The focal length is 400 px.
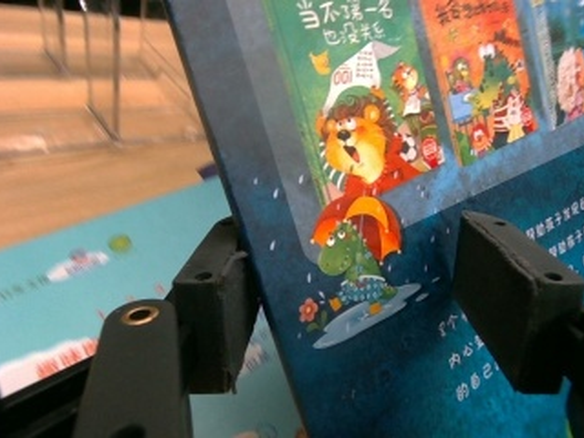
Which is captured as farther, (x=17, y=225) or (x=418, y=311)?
(x=17, y=225)

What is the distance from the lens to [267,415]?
6.36 inches

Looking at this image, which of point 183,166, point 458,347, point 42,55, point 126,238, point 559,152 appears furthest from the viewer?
point 42,55

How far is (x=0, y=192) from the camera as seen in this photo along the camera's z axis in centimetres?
23.2

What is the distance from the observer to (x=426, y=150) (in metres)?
0.096

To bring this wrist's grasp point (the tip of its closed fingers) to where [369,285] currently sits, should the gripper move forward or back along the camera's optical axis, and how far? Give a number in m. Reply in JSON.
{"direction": "back", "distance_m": 0.023}

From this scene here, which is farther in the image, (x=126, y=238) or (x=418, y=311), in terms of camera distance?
(x=126, y=238)

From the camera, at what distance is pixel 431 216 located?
0.096m

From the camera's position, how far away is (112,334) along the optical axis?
6.3 centimetres

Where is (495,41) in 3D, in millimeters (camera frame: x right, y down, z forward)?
(59, -51, 110)

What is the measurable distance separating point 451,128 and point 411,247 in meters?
0.033

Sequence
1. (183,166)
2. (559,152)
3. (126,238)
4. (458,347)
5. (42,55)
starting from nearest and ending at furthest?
(458,347)
(559,152)
(126,238)
(183,166)
(42,55)

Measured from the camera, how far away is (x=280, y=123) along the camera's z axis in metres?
0.083

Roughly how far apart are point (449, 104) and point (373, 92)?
24 mm

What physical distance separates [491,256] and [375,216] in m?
0.026

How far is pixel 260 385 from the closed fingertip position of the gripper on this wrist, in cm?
9.1

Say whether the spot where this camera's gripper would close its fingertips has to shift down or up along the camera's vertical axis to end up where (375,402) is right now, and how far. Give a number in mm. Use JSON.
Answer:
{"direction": "down", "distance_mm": 34}

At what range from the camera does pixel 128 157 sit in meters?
0.285

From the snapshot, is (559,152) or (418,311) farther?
(559,152)

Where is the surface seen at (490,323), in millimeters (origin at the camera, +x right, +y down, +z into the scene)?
(41, 22, 78)

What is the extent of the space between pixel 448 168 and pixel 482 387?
59 mm

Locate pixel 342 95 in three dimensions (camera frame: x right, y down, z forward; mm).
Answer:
(11, -28, 88)

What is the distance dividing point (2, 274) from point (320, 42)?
0.170 meters

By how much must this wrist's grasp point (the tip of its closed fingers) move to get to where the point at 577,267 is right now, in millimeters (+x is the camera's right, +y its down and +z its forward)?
(81, 9, 17)

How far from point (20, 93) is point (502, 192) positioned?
0.330 meters

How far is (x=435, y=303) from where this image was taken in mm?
96

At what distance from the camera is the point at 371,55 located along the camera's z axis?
0.091 m
